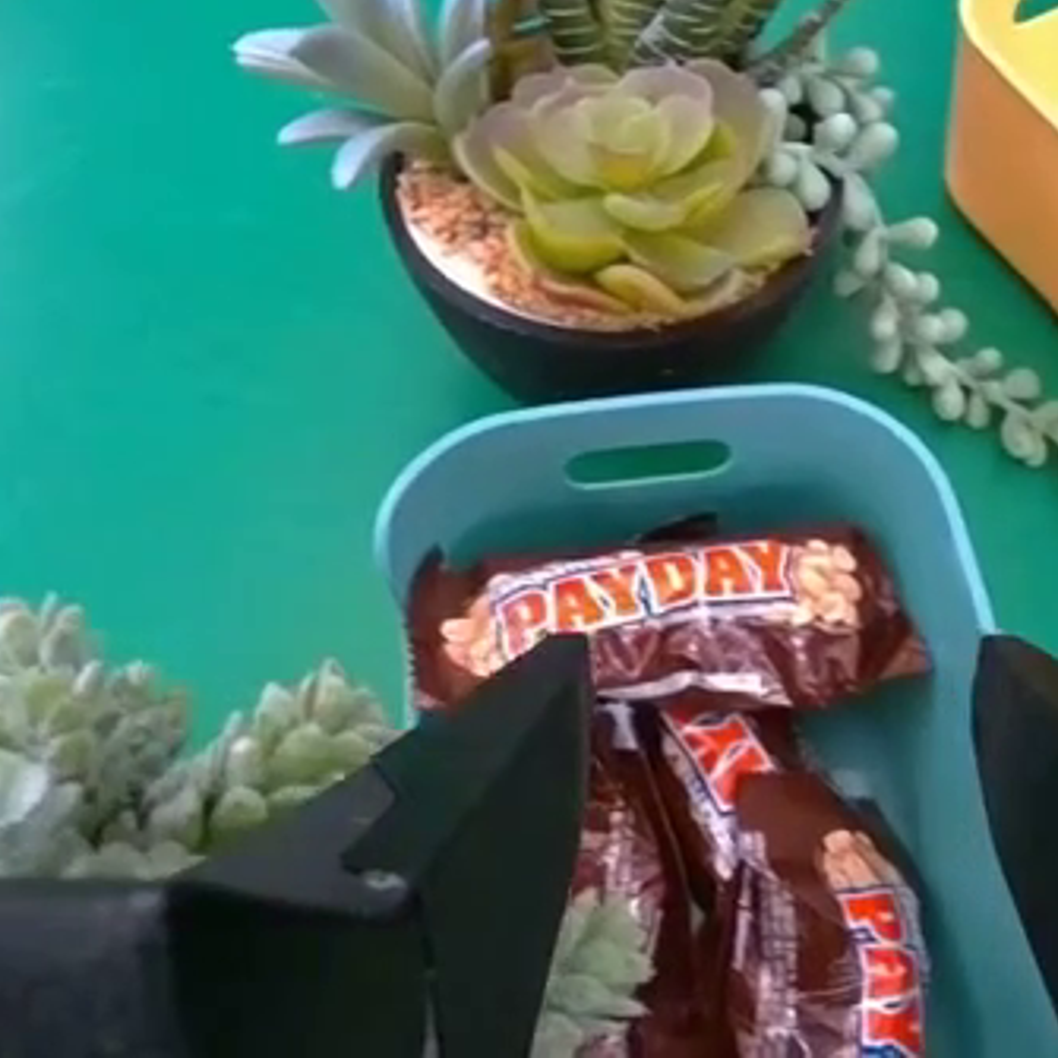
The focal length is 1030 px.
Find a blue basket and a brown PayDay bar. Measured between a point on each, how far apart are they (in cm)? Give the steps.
Blue basket: pixel (825, 462), depth ≈ 20.5 cm
Brown PayDay bar: pixel (743, 620), depth ≈ 18.8 cm
Gap across the image ≈ 3.5 cm
Depth gap = 20.5 - 18.8 = 1.7 cm
Total distance = √(gap across the image² + depth gap²) = √(3.5² + 1.7²) = 3.9 cm
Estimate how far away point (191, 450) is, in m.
0.258
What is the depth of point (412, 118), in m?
0.205
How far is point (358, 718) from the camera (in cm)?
13.1
